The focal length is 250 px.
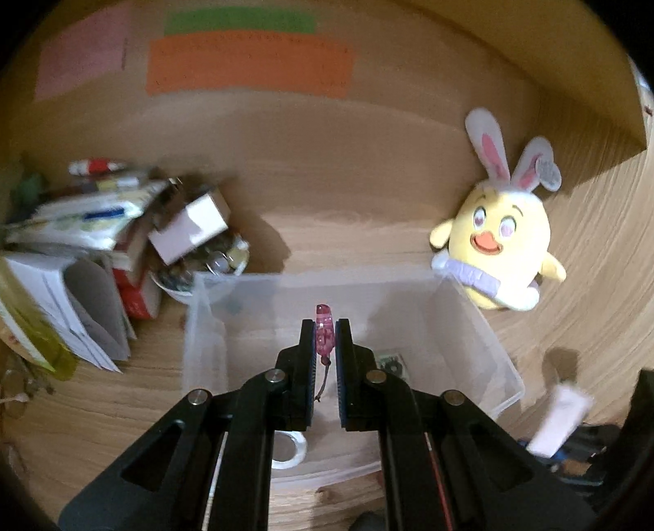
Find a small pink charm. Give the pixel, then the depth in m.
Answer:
[324,326], 0.118 m

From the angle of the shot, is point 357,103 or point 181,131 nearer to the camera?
point 181,131

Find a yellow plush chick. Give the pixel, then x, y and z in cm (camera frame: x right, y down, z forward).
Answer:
(497, 245), at (21.1, -2.5, 26.1)

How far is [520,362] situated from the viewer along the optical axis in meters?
0.26

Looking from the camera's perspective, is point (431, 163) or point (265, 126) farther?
point (431, 163)

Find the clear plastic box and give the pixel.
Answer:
(482,326)

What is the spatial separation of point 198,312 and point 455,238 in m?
0.33

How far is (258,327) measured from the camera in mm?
244

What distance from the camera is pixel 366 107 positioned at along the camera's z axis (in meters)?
0.23

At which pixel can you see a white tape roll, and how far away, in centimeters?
(288, 450), 16.1 centimeters

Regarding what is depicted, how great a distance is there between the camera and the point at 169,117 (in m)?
0.18

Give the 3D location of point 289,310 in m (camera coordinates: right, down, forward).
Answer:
(-0.035, 0.043, 0.237)

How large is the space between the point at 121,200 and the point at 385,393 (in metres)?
0.21

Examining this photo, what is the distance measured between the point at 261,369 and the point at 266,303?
0.06m

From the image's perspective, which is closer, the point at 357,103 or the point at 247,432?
the point at 247,432

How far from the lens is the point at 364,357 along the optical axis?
0.308 ft

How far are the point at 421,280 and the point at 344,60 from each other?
0.24 metres

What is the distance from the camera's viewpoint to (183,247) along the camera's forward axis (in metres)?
0.20

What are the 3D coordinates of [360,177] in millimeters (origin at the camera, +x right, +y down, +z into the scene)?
(41, -107, 292)

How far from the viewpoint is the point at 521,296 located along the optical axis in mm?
243

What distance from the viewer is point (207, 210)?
196 mm
